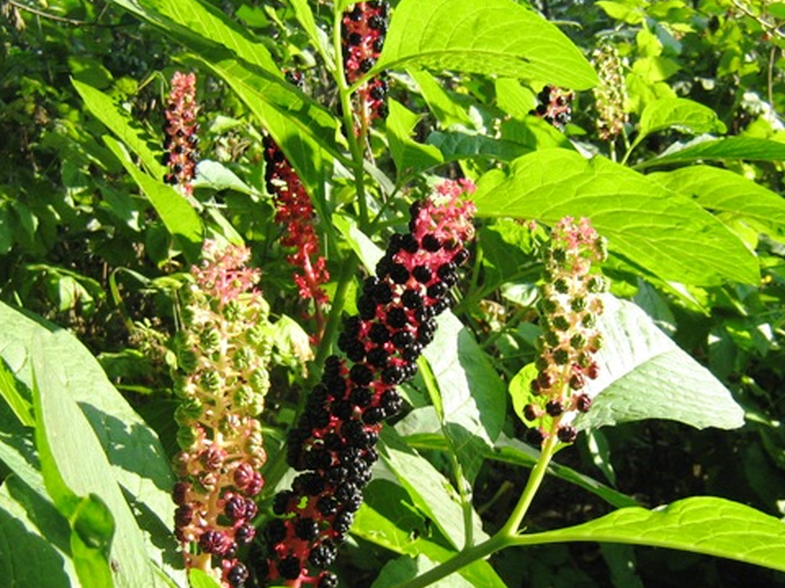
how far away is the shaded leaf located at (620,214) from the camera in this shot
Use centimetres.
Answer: I'd say 57.4 centimetres.
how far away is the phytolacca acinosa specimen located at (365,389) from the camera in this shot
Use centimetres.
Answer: I'd say 56.2 centimetres.
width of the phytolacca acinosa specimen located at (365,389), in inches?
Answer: Looks like 1.2 inches.
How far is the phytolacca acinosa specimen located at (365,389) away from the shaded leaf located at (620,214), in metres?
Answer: Just about 0.111 metres.
